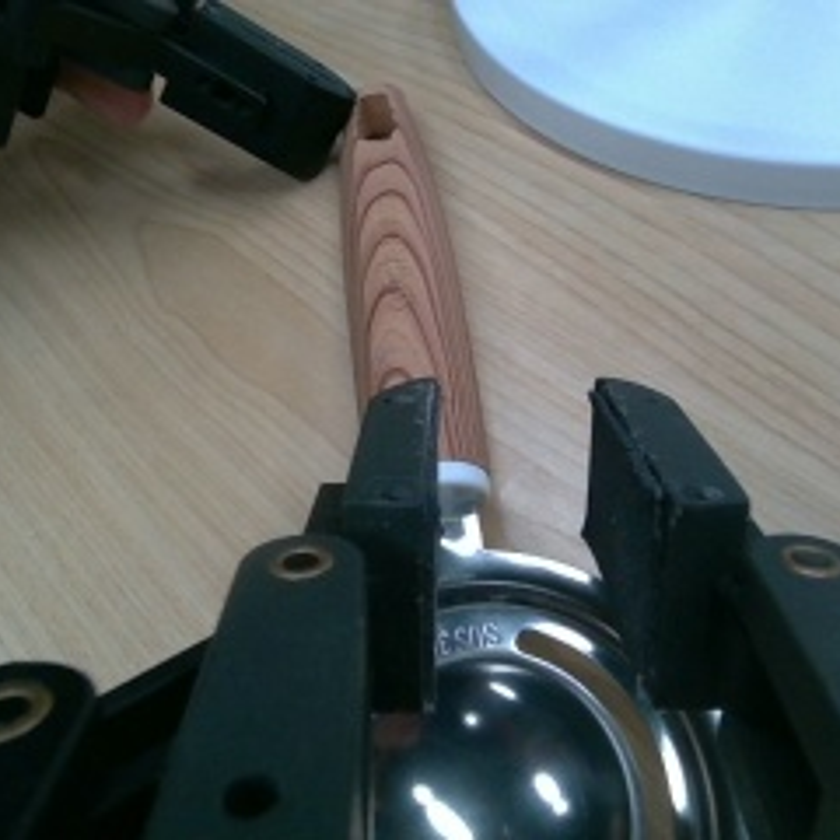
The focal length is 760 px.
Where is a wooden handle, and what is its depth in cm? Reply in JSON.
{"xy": [407, 320], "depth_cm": 14.7}
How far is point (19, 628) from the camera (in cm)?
14.2
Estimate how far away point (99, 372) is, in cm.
17.2
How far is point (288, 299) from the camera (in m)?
0.175
